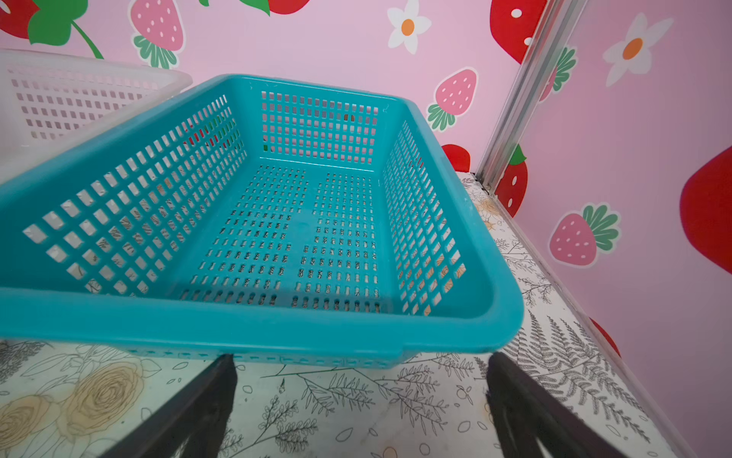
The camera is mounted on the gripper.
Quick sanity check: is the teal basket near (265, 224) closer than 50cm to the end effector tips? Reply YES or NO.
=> YES
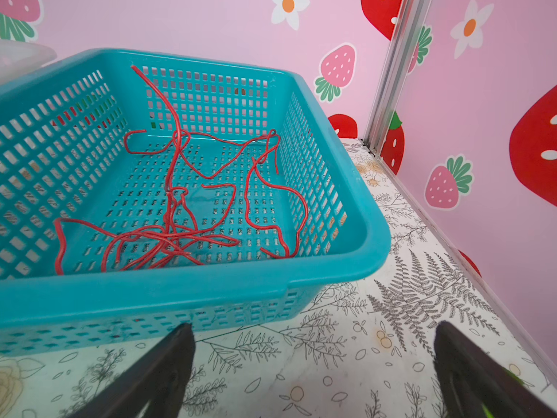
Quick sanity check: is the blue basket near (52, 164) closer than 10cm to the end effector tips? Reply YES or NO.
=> NO
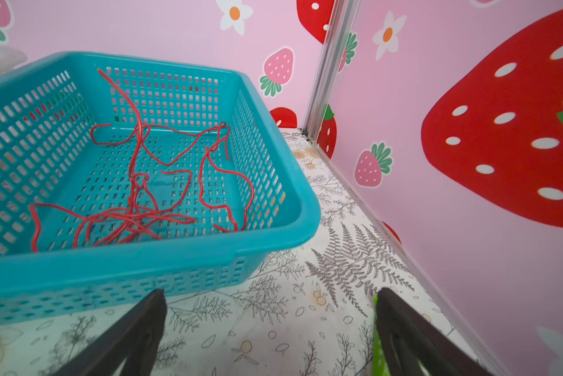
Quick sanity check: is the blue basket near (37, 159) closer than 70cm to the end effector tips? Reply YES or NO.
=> YES
